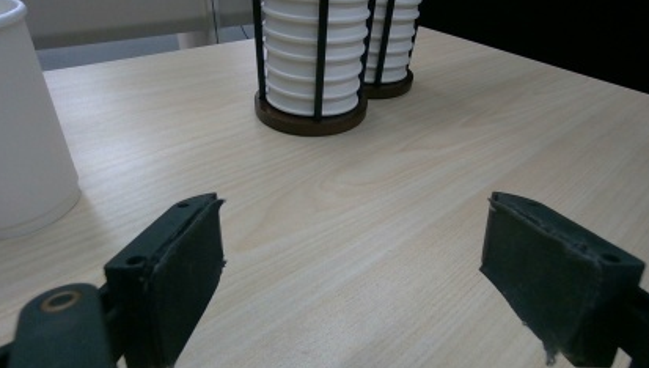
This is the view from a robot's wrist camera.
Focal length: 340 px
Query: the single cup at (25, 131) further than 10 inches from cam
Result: nope
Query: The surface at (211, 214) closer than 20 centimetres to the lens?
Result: yep
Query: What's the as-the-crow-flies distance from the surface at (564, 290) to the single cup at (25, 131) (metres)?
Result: around 0.224 metres
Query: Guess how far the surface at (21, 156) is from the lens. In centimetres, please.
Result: around 16.8 centimetres
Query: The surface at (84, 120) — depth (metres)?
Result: around 0.295 metres
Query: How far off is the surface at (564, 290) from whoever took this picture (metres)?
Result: around 0.070 metres
